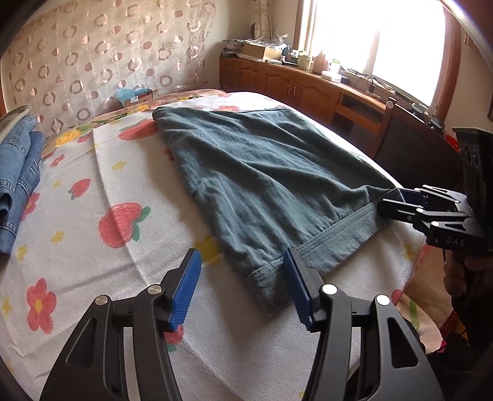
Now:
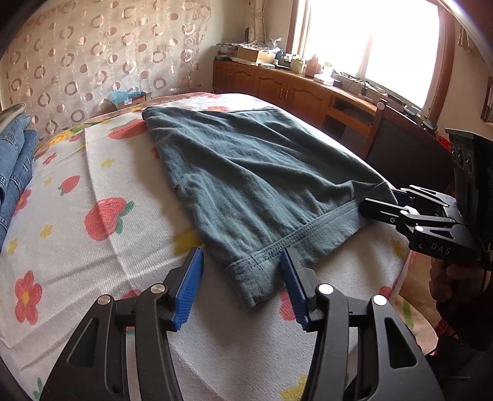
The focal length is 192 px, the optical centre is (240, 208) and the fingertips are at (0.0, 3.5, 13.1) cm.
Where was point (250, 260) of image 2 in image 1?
[270, 268]
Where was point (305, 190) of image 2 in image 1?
[321, 195]
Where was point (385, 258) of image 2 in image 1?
[397, 262]
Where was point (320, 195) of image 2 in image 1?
[336, 200]
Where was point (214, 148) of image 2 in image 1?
[230, 151]
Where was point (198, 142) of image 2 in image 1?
[214, 144]
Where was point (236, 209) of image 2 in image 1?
[255, 216]
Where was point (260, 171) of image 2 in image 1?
[278, 176]
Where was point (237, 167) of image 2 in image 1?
[255, 171]
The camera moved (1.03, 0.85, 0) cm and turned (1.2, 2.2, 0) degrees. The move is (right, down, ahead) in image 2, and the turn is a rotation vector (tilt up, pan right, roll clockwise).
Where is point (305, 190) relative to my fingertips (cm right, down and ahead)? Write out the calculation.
Same point in image 1: (321, 195)
Lens distortion: small
With the camera's turn undone = (321, 195) rotated by (-1.2, -2.2, 0) degrees = (312, 199)
Shift in y = 199 − 190 = 9 px, too small to triangulate
Estimated depth ≈ 18.1 cm
Right of the camera ≈ 6.3 cm
Down from the camera ≈ -1.8 cm
From the fingertips = (right, down, depth) − fingertips = (6.3, -1.8, 18.1) − (0.0, 3.5, 13.1) = (6.3, -5.3, 5.0) cm
Would the fingertips close on that exact spot? no
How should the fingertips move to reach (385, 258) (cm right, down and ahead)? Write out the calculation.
Same point in image 1: (397, 262)
Lens distortion: too large to triangulate
Estimated depth ≈ 14.8 cm
Right of the camera ≈ 14.6 cm
Down from the camera ≈ 5.1 cm
From the fingertips = (right, down, depth) − fingertips = (14.6, 5.1, 14.8) − (0.0, 3.5, 13.1) = (14.6, 1.6, 1.7) cm
Would the fingertips close on that exact spot? no
